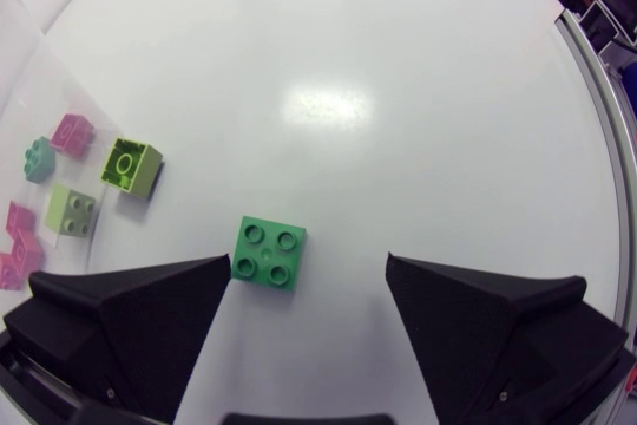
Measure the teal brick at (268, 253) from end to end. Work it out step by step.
Real size ≈ 3.2 cm
Endpoints: (236, 246), (300, 260)
Size in the image = √((300 - 236)² + (260 - 246)²) = 66 px
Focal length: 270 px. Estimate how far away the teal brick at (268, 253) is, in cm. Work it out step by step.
Distance from the camera = focal length · real size / size in the image = 270 · 3.2 / 66 = 13.1 cm
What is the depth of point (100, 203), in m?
0.15
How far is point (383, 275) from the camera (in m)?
0.14
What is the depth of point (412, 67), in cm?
17.0
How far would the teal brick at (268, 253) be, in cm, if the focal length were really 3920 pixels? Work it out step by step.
Distance from the camera = focal length · real size / size in the image = 3920 · 3.2 / 66 = 190.1 cm
